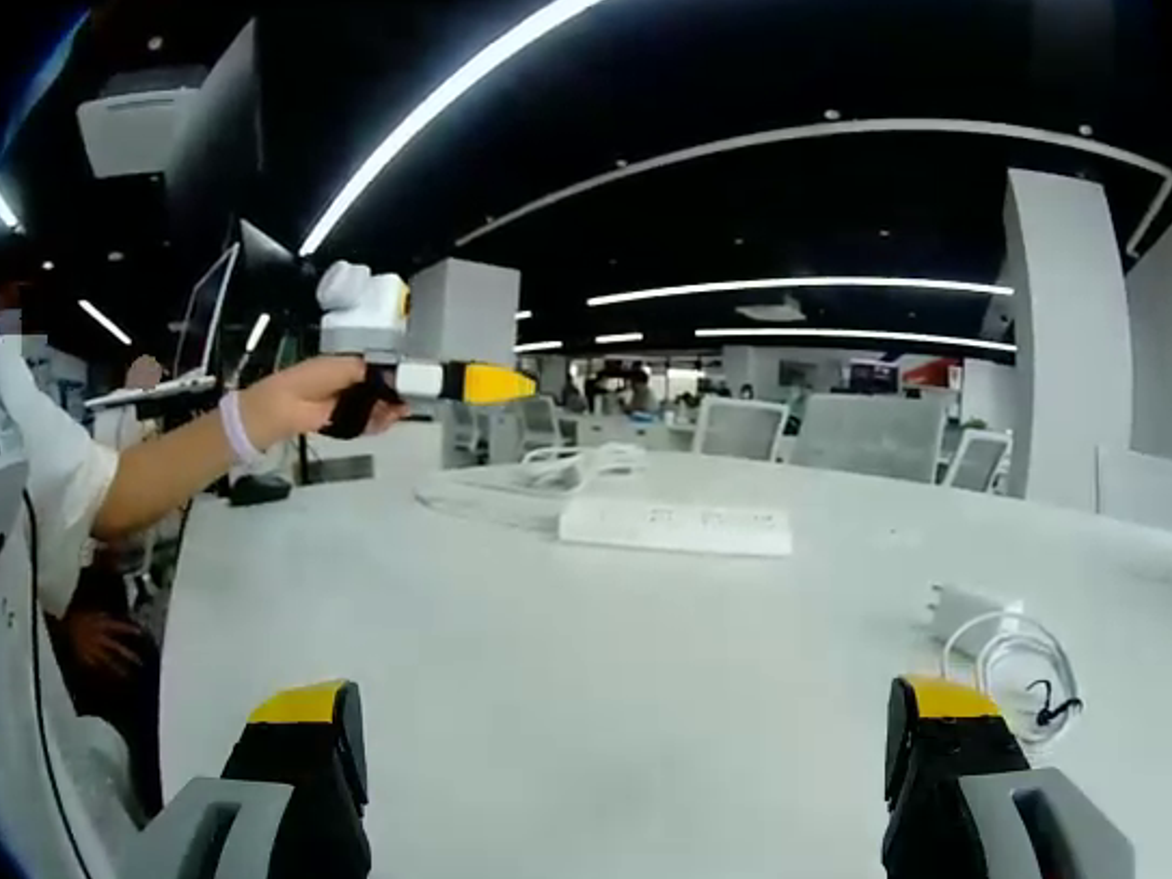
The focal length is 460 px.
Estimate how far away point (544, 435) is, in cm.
374.8
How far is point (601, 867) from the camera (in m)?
0.10
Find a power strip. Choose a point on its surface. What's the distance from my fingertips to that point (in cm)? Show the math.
Where the fingertips would meet: at (662, 676), depth ≈ 12.8 cm
Power strip: at (605, 523), depth ≈ 39.8 cm
Ahead = object depth − fingertip depth = 39.8 − 12.8 = 27.0 cm
Right of the fingertips ≈ -2.8 cm
Down from the fingertips ≈ -2.7 cm
Distance = √(ahead² + right² + down²) = √(27.0² + (-2.8)² + (-2.7)²) = 27.3 cm
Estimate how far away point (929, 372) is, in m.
4.29
